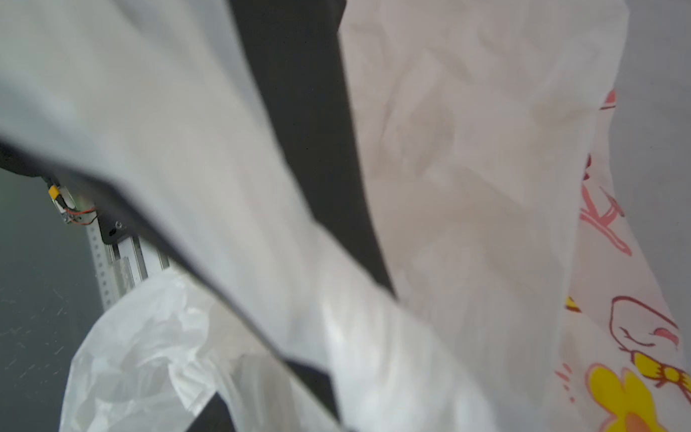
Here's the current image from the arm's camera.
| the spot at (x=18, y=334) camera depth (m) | 0.40 |
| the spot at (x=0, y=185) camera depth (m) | 0.44 |
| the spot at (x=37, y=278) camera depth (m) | 0.40 |
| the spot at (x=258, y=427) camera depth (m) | 0.07 |
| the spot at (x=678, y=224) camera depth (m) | 0.24 |
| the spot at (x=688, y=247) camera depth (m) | 0.24 |
